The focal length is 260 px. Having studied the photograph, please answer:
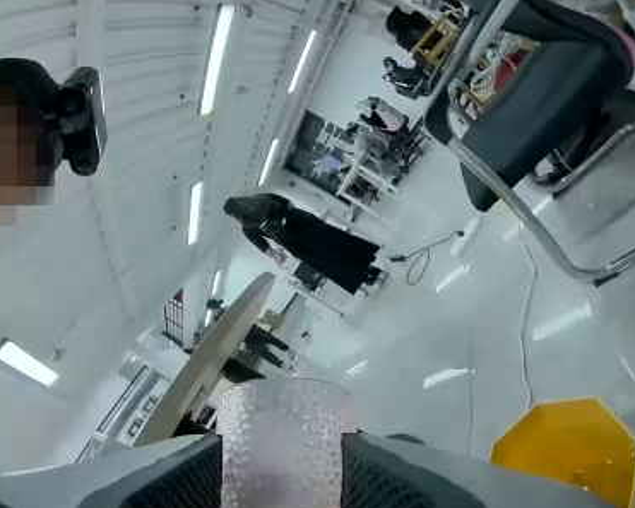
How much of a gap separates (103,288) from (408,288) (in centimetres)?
390.1

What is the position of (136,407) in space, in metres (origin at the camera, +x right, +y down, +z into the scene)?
(-2.812, 2.324, 2.933)

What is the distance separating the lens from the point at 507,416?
1.774 ft

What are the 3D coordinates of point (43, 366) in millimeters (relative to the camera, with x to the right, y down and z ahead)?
(-3007, 1106, 1712)

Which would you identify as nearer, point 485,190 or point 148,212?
point 485,190

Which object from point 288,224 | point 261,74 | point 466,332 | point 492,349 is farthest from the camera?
point 261,74

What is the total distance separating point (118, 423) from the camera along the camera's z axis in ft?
8.667

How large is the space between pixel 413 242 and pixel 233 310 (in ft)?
6.687

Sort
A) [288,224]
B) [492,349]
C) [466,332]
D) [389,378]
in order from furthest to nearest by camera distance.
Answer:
[288,224] > [389,378] > [466,332] > [492,349]

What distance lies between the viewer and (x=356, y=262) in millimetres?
2130

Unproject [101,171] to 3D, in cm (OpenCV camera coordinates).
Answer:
(-200.8, -89.0, 198.4)

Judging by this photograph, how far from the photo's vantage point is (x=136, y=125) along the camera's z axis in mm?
2368

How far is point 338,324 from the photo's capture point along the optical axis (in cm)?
282.5

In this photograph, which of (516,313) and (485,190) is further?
(516,313)

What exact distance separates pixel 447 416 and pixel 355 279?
4.812 ft

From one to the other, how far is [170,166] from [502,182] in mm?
3952

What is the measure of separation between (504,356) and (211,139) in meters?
4.583

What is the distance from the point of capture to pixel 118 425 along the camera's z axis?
2.624m

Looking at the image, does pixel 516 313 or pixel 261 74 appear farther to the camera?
pixel 261 74

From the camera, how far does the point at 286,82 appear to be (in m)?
5.020

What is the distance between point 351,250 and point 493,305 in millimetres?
1321

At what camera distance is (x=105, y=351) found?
11.364 ft

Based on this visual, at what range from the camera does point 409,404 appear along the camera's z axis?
3.052ft
